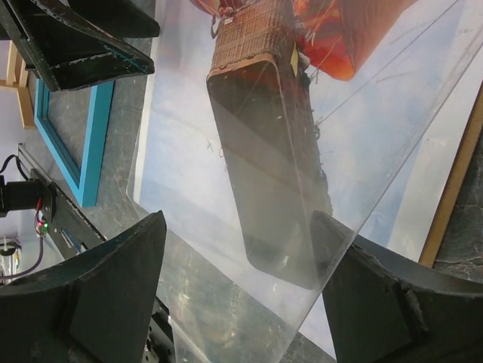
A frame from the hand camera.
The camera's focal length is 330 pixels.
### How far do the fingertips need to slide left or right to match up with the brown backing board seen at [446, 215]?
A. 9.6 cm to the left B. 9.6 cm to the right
B.

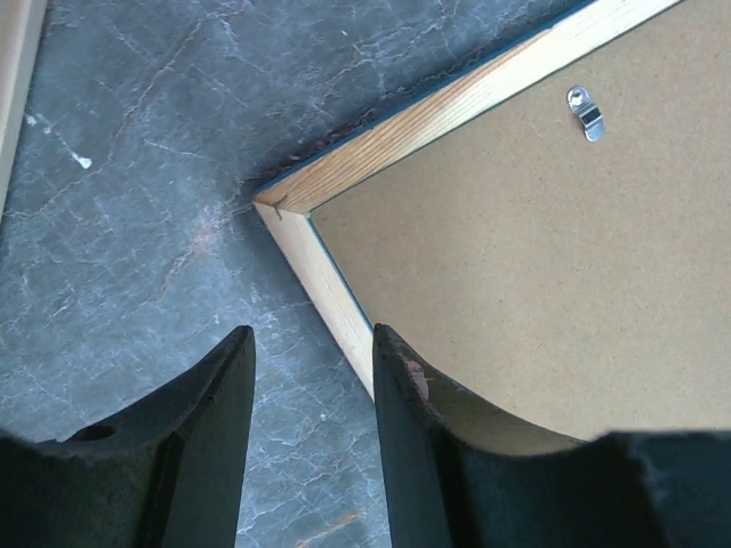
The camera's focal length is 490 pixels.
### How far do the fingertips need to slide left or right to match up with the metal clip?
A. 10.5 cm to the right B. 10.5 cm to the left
A.

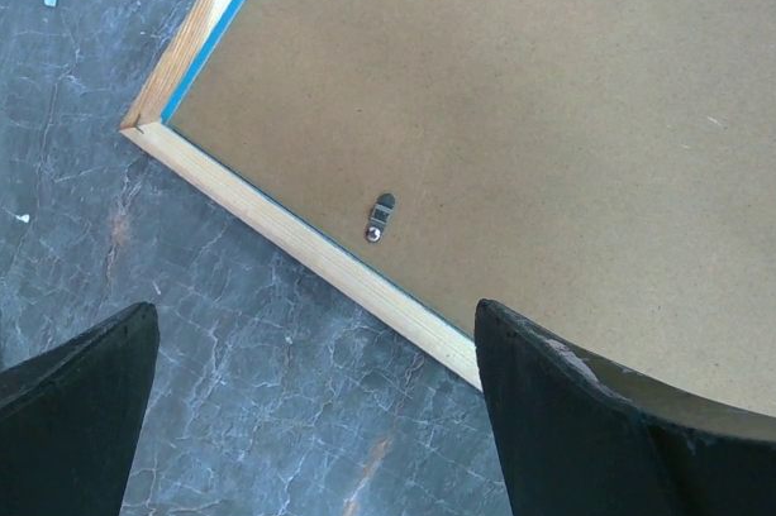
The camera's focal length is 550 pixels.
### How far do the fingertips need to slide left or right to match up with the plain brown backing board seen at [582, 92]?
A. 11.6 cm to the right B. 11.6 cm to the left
A.

